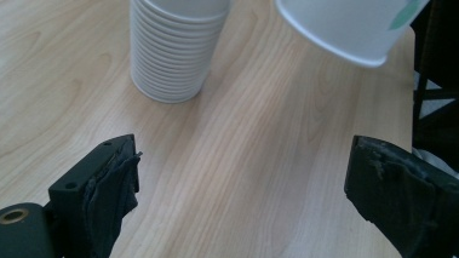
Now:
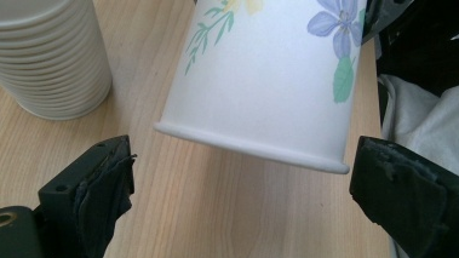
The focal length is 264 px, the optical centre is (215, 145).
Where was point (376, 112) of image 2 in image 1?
hidden
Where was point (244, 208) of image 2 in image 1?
[285, 211]
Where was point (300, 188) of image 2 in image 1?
[334, 210]
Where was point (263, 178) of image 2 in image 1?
[305, 192]
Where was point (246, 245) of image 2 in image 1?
[282, 241]
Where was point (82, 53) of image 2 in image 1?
[205, 54]
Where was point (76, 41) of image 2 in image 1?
[208, 44]
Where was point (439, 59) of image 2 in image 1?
out of view
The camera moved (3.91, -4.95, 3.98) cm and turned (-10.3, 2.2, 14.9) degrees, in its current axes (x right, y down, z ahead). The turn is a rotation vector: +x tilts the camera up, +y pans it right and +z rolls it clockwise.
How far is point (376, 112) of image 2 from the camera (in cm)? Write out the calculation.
In image 1: hidden, so can't triangulate
Depth ≈ 26.7 cm
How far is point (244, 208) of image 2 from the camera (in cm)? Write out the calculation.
In image 1: (285, 211)
Lens distortion: small
Without the rotation = (285, 211) rotated by (10.3, -2.2, -14.9) degrees = (281, 144)
Parallax in y = 144 - 208 = -64 px
Pixels from centre = 144 - 145 = -1 px
Depth = (focal length · move down - pixels from centre · move ahead) / parallax = (264 · (-4.95) - (-1) · 3.98) / (-64) = (-1306.8 - (-3.98)) / (-64) = -1302.82 / (-64) = 20.4 cm
